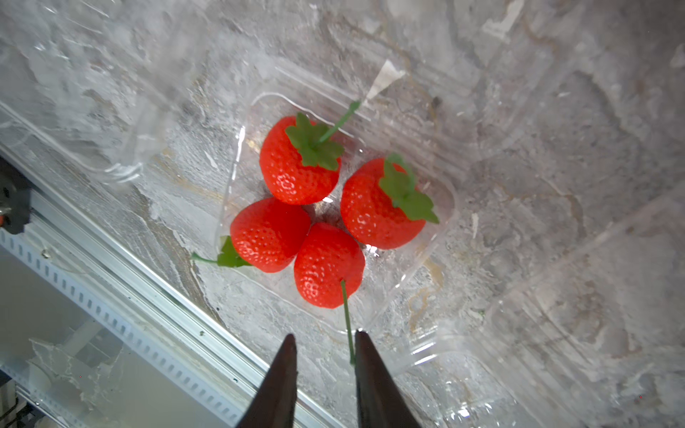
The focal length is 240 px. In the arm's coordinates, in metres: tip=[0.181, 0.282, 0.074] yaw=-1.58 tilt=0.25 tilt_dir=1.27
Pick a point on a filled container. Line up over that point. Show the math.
Filled container: pixel (393, 274)
Going straight down, the gripper lands at: (347, 282)
Offset right in the image ~ 0.025 m
Offset up in the image ~ -0.010 m, after correcting for the viewing angle (in raw pixels, the point is above the landing spot)
Image right, in the arm's axes = (cos(yaw), sin(yaw)) = (cos(-1.58), sin(-1.58)) = (-0.009, -1.000)
Image up, in the arm's axes = (-sin(yaw), cos(yaw)) = (1.000, -0.009)
Move = offset right * image right + offset up * image up = 0.025 * (-0.009, -1.000) + (-0.010) * (1.000, -0.009) = (-0.010, -0.025) m
New position = tip + move = (0.181, 0.282) + (-0.010, -0.025) = (0.171, 0.257) m
Distance to move = sqrt((-0.010)**2 + (-0.025)**2) = 0.027 m
Lined up before the move (within 0.02 m)? 0.027 >= 0.02, so no
